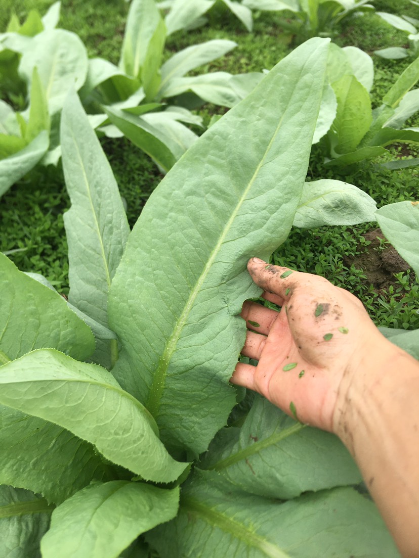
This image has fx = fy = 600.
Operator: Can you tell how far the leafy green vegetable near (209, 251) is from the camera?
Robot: 0.376 meters
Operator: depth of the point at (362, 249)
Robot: 0.483 meters
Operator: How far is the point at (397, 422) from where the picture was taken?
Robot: 0.302 meters
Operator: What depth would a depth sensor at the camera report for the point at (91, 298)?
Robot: 0.438 meters
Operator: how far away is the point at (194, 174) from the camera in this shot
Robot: 0.372 meters
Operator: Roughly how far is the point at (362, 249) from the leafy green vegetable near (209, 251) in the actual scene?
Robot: 0.163 meters
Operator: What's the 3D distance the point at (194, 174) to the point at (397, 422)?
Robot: 0.187 meters
